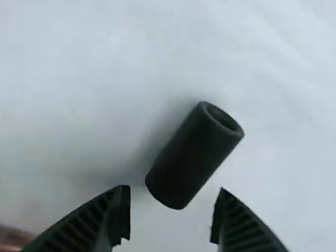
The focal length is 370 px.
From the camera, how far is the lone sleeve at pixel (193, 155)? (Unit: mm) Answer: About 120 millimeters
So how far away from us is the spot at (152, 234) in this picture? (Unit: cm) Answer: About 15.3 centimeters
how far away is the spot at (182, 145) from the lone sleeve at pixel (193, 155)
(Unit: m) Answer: About 0.005 meters
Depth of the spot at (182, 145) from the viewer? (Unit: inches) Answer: About 4.7 inches
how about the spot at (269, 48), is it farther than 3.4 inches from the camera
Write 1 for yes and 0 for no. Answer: 1
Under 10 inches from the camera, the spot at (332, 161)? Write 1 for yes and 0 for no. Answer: 1
